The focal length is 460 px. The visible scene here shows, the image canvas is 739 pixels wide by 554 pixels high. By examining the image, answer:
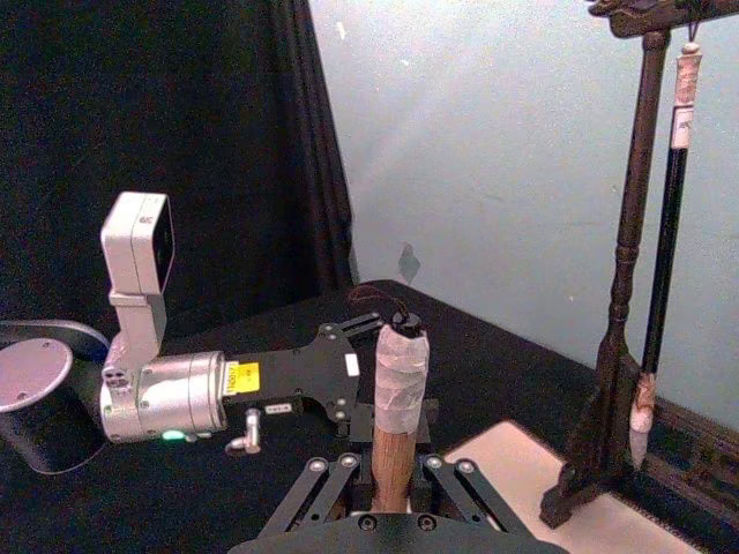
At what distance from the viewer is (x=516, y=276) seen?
1.952ft

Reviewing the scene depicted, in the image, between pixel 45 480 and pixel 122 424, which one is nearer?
pixel 122 424

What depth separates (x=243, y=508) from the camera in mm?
388

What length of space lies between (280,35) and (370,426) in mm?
888

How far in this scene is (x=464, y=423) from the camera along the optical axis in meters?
0.463

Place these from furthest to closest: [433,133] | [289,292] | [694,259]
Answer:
[289,292]
[433,133]
[694,259]

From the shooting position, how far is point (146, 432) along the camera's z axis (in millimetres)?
305

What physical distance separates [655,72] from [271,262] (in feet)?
2.572

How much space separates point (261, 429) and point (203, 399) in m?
0.195

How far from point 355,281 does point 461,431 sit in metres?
0.587

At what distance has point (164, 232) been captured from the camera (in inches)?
9.50

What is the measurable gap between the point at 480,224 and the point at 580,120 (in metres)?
0.198

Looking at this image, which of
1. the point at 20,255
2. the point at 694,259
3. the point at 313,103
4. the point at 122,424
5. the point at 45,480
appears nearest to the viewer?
the point at 122,424

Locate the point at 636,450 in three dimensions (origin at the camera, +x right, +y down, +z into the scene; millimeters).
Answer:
(179, 115, 299)

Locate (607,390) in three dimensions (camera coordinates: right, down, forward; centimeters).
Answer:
(16.7, 7.9, 31.3)

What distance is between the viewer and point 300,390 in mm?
316

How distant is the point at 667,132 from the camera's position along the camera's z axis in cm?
39.0

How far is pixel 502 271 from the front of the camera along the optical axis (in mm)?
614

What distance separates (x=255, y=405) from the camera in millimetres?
314

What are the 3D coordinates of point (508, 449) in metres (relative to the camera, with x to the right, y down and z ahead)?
(0.130, 0.158, 0.416)

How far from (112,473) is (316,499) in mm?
433

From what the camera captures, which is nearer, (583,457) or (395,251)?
(583,457)

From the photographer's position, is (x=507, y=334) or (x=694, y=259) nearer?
(x=694, y=259)
